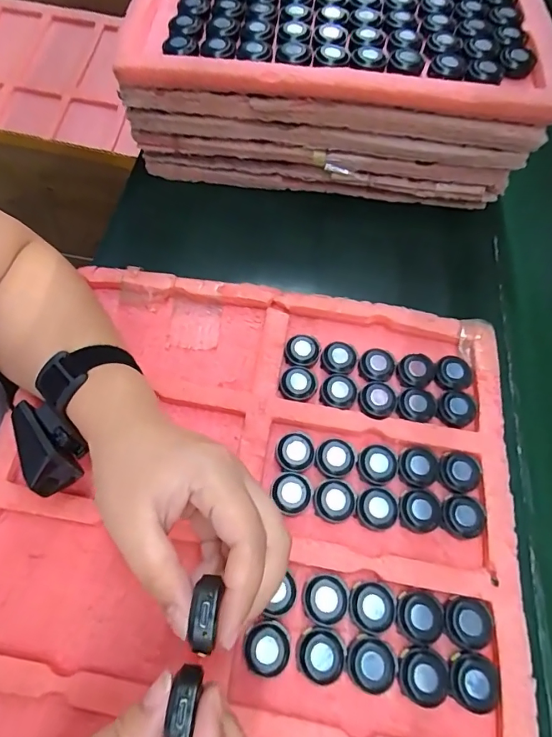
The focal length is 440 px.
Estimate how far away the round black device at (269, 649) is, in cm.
27.5
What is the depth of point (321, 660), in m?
0.271
